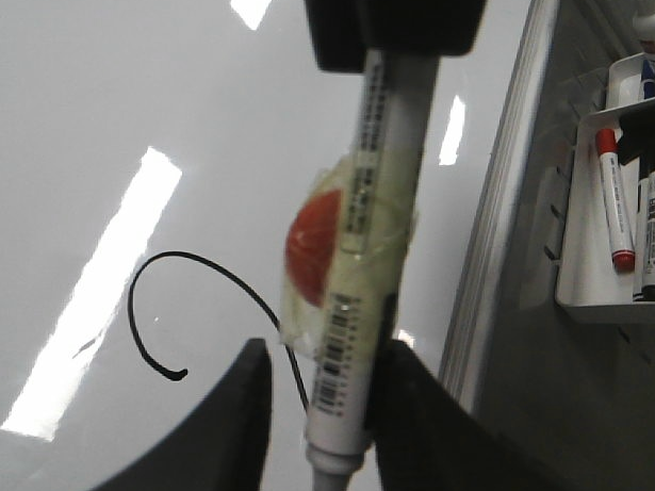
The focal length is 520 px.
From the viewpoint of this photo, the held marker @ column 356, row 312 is 3.8 in away.
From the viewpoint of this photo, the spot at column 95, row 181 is 11.1 in away.
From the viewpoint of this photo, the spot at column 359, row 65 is 4.4 in away.
